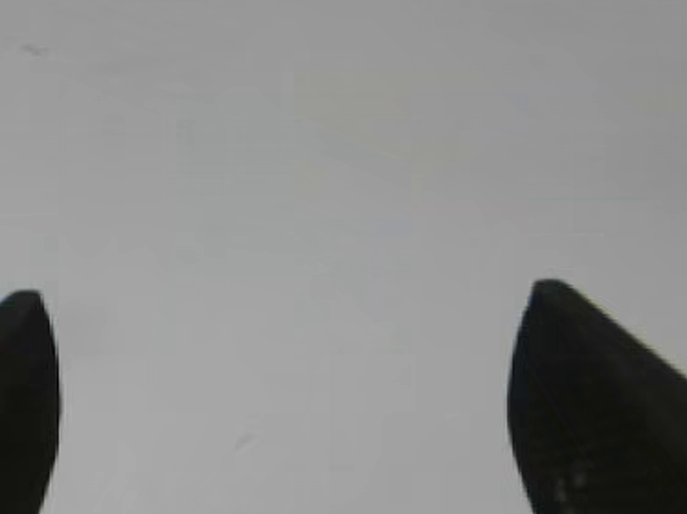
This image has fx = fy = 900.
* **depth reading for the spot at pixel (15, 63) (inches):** 16
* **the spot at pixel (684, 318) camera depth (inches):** 14
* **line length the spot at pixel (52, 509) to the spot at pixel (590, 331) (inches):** 10
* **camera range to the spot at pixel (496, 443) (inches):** 13
